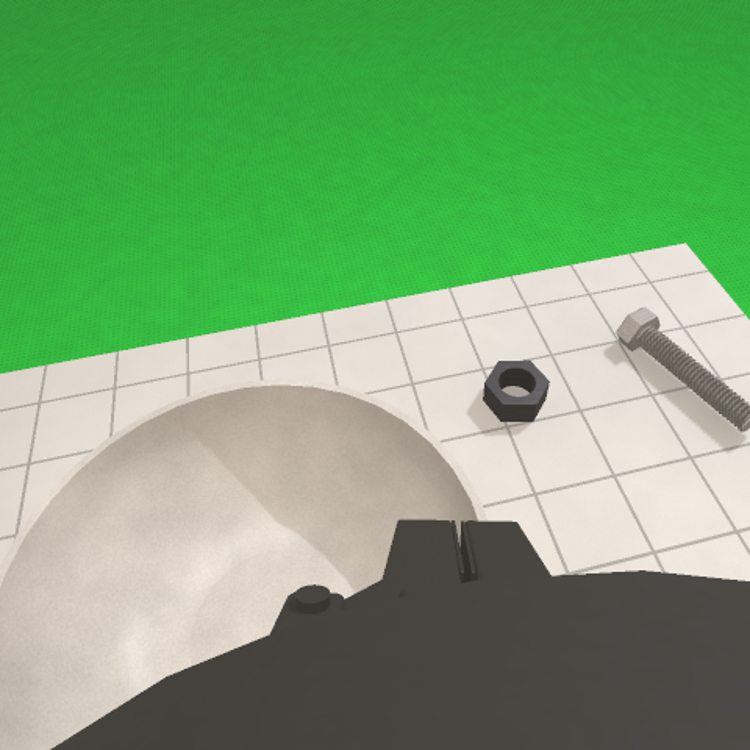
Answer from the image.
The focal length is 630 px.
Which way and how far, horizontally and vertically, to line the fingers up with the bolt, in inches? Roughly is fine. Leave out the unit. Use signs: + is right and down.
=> (5, 0)
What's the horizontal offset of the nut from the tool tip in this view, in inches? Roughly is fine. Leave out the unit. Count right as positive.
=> 2
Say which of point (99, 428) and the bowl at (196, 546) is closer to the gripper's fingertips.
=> bowl
